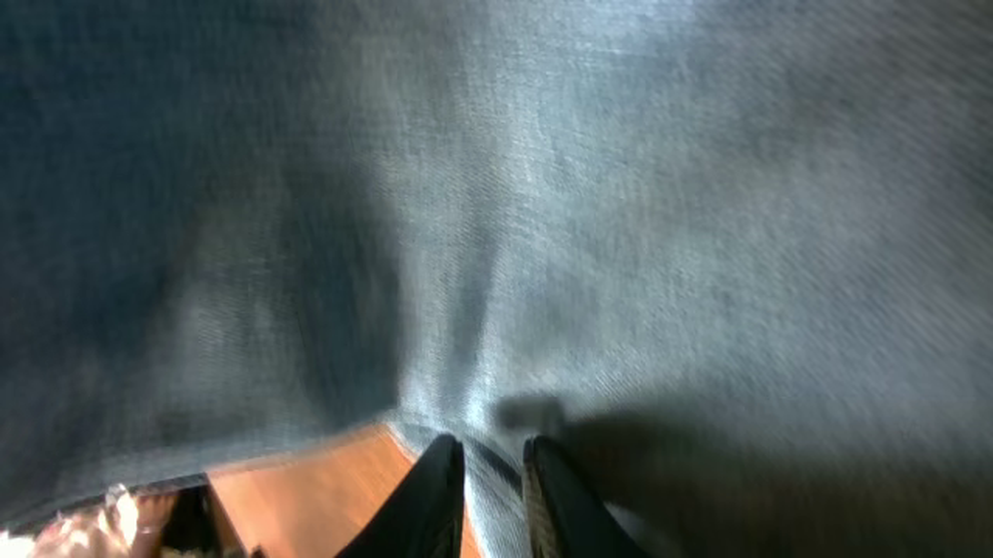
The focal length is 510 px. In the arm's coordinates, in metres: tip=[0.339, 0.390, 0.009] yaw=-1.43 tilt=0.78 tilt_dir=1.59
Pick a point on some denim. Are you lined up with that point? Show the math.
Denim: pixel (598, 223)
Spot straight below the gripper: (541, 427)
Error right in the picture ≈ 0.008 m
Error up in the picture ≈ 0.044 m
Picture right, in the arm's axes = (cos(yaw), sin(yaw)) = (cos(-1.43), sin(-1.43)) = (0.140, -0.990)
Picture up, in the arm's axes = (-sin(yaw), cos(yaw)) = (0.990, 0.140)
Move = error right × picture right + error up × picture up = 0.008 × (0.140, -0.990) + 0.044 × (0.990, 0.140) = (0.045, -0.002) m
Target = tip + move = (0.339, 0.390) + (0.045, -0.002) = (0.384, 0.388) m
Length of the move = √(0.045² + (-0.002)²) = 0.045 m
Lined up (within 0.02 m)? 0.045 ≥ 0.02, so no
